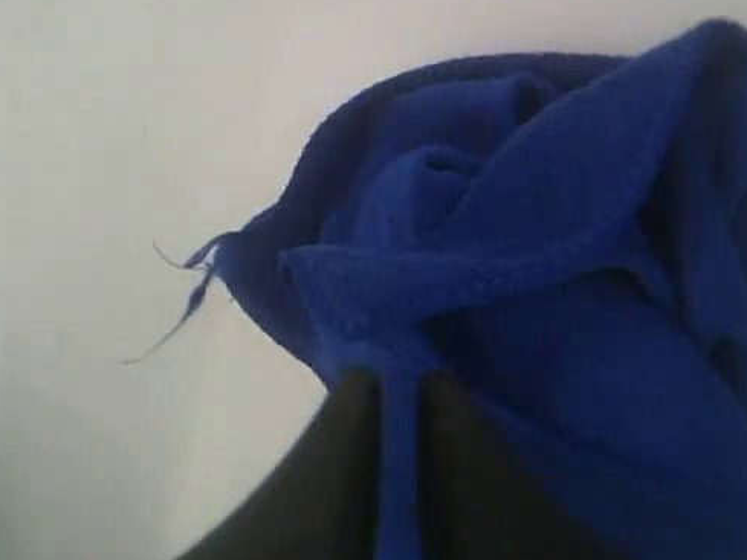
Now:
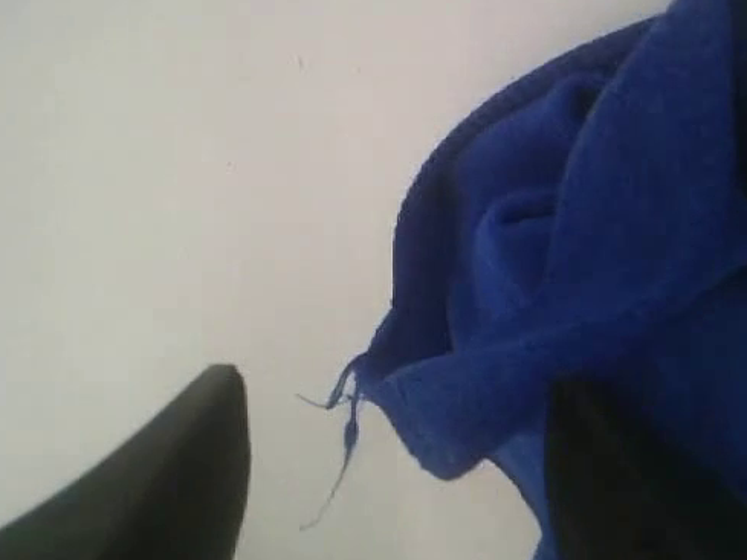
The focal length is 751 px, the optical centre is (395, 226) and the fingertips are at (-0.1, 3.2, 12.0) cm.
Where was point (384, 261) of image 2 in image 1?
[288, 158]
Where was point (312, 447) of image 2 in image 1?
[147, 300]
